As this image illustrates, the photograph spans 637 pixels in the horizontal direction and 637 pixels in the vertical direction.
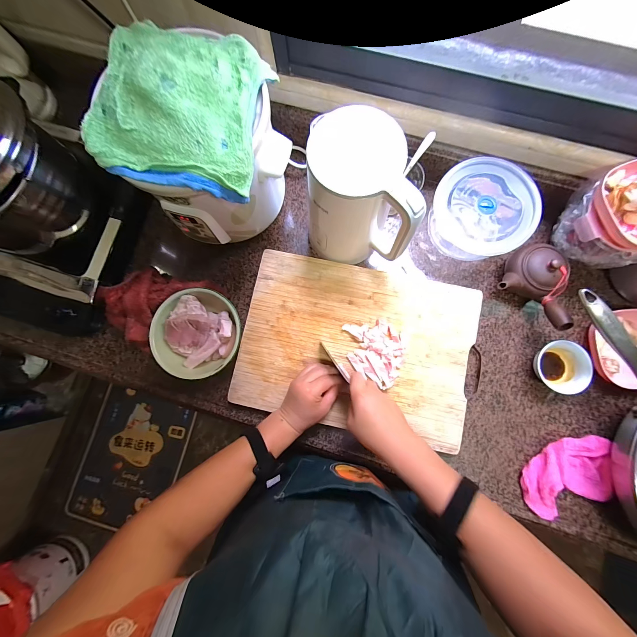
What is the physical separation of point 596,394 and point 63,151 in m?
1.090

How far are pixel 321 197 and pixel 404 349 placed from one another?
30.8 centimetres

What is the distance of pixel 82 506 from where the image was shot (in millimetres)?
1201

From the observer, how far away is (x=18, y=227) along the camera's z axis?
490 mm

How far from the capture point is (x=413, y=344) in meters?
0.514

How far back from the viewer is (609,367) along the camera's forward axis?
50.5 centimetres

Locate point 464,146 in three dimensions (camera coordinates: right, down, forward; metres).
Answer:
(0.269, -0.317, 0.496)

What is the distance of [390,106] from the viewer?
1.567 ft

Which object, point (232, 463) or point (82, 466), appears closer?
point (232, 463)

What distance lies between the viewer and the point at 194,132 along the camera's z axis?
0.339 metres

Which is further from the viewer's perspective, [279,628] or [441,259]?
[441,259]

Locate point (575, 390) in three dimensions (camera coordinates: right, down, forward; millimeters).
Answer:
(452, 127, 472)

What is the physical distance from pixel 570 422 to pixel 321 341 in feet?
1.626

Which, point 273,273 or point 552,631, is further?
point 273,273

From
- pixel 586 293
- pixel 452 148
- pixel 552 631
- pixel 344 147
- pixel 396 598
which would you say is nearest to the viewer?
pixel 396 598

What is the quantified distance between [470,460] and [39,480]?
5.403 ft

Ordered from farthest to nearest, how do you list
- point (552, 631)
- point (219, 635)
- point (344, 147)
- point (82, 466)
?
point (82, 466) > point (344, 147) > point (552, 631) > point (219, 635)

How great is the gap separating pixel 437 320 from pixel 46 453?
160.1 cm

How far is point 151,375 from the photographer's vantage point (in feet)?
1.763

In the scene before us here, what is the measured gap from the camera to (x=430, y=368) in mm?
508

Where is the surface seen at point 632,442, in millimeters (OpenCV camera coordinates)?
(490, 194, 419)

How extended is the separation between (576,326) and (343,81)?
0.645 meters

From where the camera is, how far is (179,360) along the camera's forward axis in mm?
519
